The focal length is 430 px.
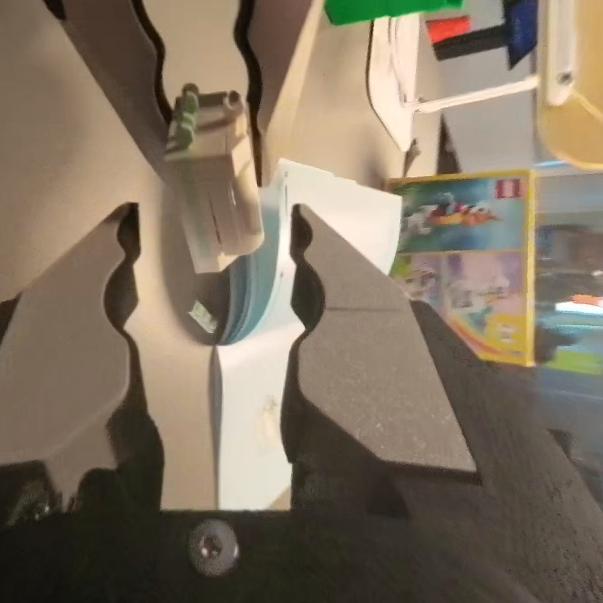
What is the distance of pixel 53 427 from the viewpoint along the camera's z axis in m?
0.064

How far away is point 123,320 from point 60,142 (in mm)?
102

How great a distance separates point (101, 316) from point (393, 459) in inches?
2.27

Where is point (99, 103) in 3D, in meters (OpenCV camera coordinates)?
(-0.089, -0.087, 0.168)

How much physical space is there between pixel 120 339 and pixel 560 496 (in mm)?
71

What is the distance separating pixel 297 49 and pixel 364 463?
0.104 m

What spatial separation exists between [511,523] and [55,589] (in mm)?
56

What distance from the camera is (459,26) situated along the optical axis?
1.380 metres

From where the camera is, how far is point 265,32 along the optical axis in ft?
0.363

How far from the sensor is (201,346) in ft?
0.818

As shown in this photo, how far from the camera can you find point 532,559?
0.064 m

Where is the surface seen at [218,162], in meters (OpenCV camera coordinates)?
(-0.022, -0.036, 0.107)

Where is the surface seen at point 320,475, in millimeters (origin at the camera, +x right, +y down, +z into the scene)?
(1, 24, 66)

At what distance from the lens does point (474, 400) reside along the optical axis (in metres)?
0.081

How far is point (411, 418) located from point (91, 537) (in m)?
0.049

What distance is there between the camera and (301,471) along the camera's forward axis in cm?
33.1

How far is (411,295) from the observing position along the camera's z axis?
500 millimetres

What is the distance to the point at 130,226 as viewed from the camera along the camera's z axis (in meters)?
0.114
